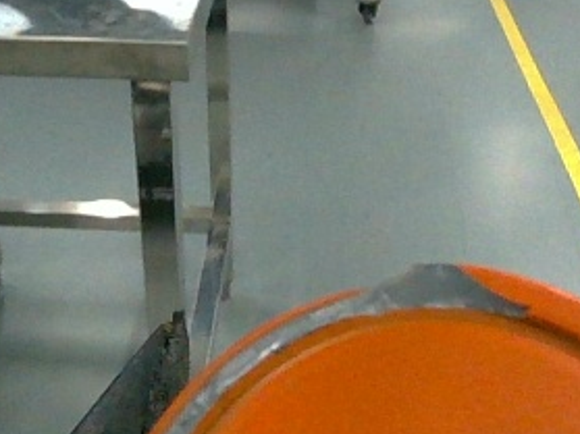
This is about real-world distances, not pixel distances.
Operator: How long would a straight line from point (x=398, y=416) to point (x=292, y=327) be?
Robot: Approx. 0.013 m.
Operator: For the log: distance between point (x=435, y=243) and point (x=541, y=260)?
Robot: Approx. 0.226 m.
Operator: Guess how far point (x=104, y=23) is from the lens.
Robot: Approx. 0.778 m.
Operator: Which of these is closer to the viewer: point (x=435, y=243) or point (x=321, y=405)?
Robot: Point (x=321, y=405).
